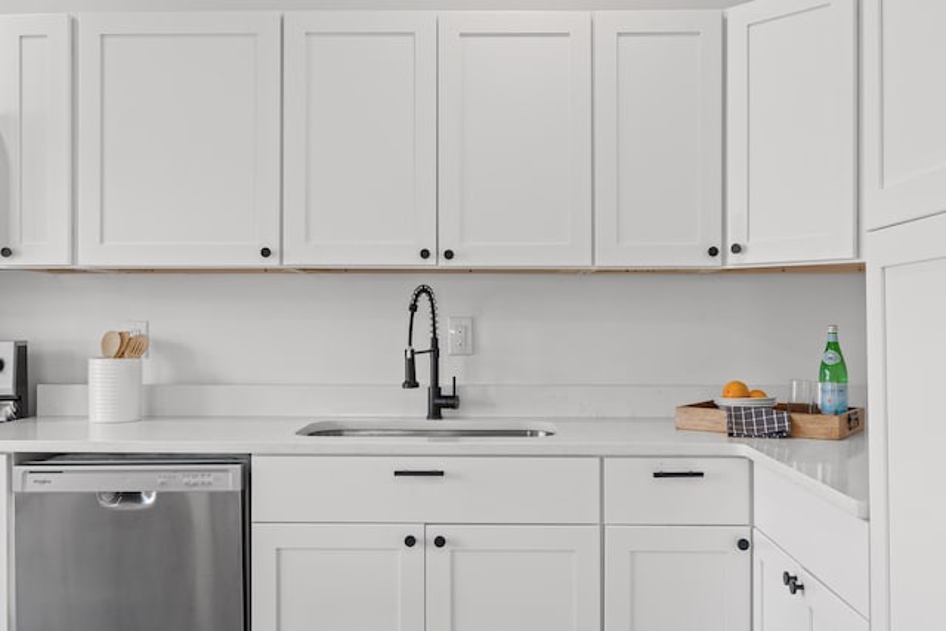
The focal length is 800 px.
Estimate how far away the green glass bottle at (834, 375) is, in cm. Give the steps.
Edges: (834, 325), (832, 414)
Physical span ≈ 24.6 cm
Span in pixels = √((834 - 832)² + (414 - 325)²) = 89 px
Depth = focal length × physical span / span in pixels = 800 × 24.6 / 89 = 221.1 cm
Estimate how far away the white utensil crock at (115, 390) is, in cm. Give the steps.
Edges: (115, 358), (115, 423)
Physical span ≈ 19.6 cm
Span in pixels = 423 - 358 = 65 px
Depth = focal length × physical span / span in pixels = 800 × 19.6 / 65 = 241.2 cm
